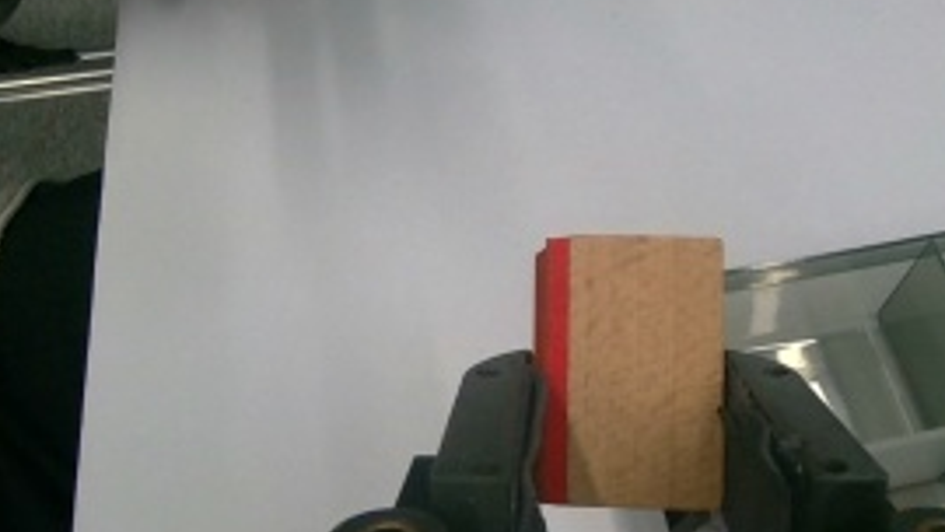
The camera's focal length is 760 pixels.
Input: Distance of the small wooden block from the lens? [cm] Answer in a sentence.
Output: Looking through the camera, the small wooden block is about 8.3 centimetres away.
Input: What's the actual width across the small wooden block? [cm] Answer in a sentence.
Output: The breadth of the small wooden block is about 2.0 centimetres.
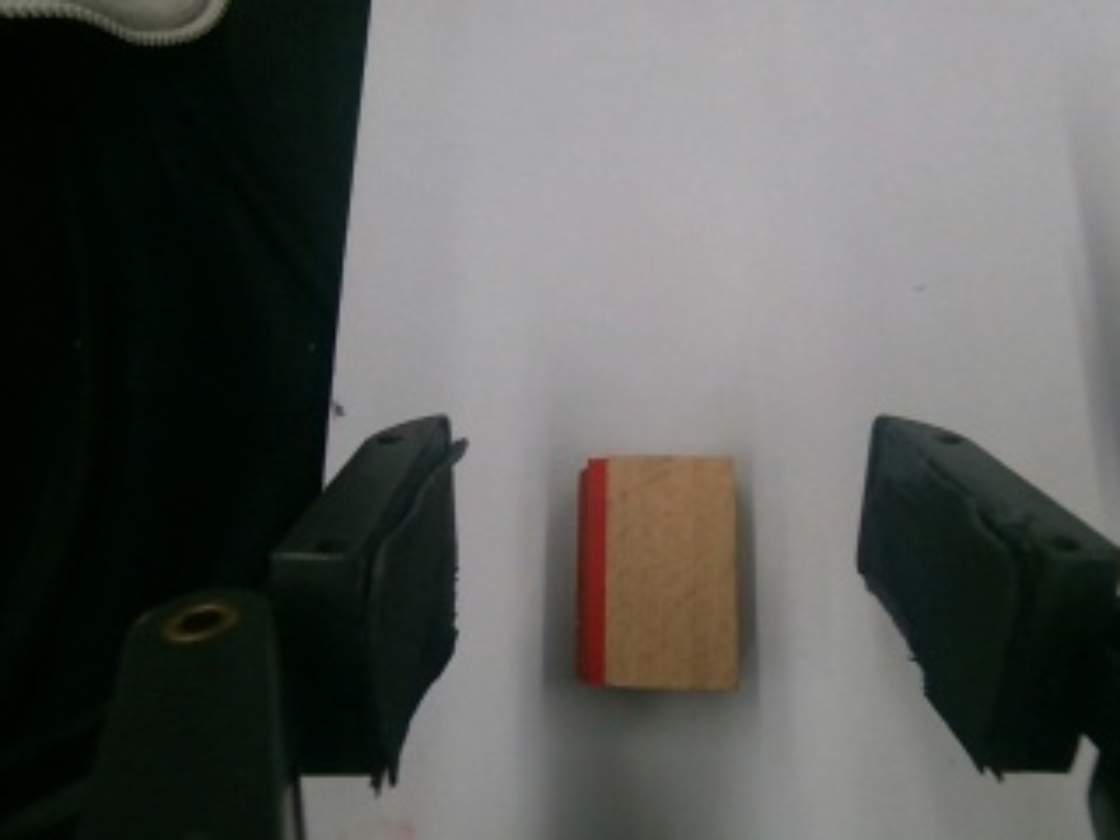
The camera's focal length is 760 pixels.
Input: Distance of the small wooden block from the lens? [cm] Answer in a sentence.
Output: Looking through the camera, the small wooden block is about 11.8 centimetres away.
